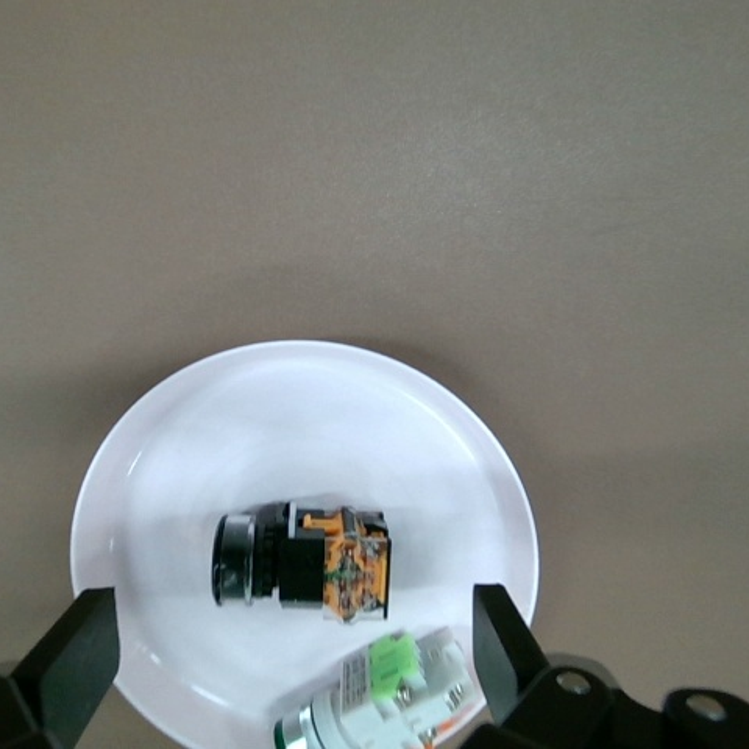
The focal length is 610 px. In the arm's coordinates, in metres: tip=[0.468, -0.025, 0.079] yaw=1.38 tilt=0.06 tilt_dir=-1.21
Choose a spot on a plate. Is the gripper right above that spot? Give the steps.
Plate: at (333, 425)
Where the gripper would land: (316, 492)
Offset right in the picture ≈ 0.008 m
Offset up in the picture ≈ 0.028 m
Picture right, in the arm's axes = (cos(yaw), sin(yaw)) = (cos(1.38), sin(1.38)) = (0.190, 0.982)
Picture up, in the arm's axes = (-sin(yaw), cos(yaw)) = (-0.982, 0.190)
Move = offset right × picture right + offset up × picture up = 0.008 × (0.190, 0.982) + 0.028 × (-0.982, 0.190) = (-0.026, 0.013) m
New position = tip + move = (0.468, -0.025) + (-0.026, 0.013) = (0.442, -0.012) m
Length of the move = √((-0.026)² + 0.013²) = 0.029 m
Lined up (within 0.02 m)? 0.029 ≥ 0.02, so no
